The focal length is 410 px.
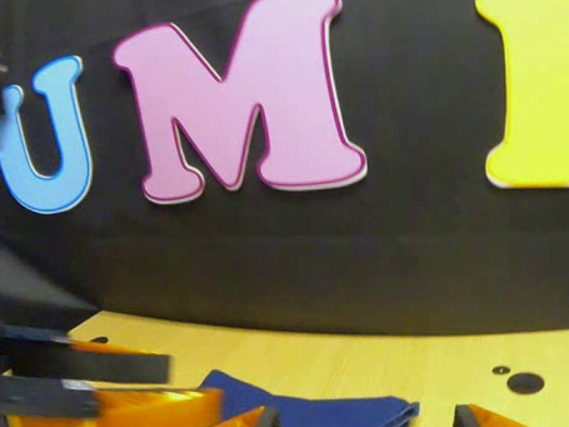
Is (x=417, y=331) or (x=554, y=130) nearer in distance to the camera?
(x=554, y=130)

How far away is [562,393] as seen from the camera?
400 mm

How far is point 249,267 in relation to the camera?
0.66 meters

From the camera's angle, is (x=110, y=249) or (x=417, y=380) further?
(x=110, y=249)

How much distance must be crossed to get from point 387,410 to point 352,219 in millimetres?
303

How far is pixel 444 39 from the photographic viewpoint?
1.389 ft

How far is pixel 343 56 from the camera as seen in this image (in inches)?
18.64

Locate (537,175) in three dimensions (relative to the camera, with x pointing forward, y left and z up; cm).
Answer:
(44.5, -32.7, 6.1)

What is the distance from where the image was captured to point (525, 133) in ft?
1.41

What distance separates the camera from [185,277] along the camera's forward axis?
0.72 metres

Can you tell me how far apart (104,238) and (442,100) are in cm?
65.7

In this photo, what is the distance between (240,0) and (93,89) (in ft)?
1.01

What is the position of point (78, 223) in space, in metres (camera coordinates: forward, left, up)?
(0.741, 0.425, -0.017)

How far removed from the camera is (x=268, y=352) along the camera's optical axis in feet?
2.21

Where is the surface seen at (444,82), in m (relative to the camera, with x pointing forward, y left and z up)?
(0.445, -0.193, 0.190)

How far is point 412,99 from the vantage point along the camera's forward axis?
0.47m

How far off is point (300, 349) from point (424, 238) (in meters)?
0.31

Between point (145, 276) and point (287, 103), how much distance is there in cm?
47.1

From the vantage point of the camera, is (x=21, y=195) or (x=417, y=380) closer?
(x=417, y=380)

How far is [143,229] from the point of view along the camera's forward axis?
0.69 meters

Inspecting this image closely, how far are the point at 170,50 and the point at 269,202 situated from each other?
1.000 feet
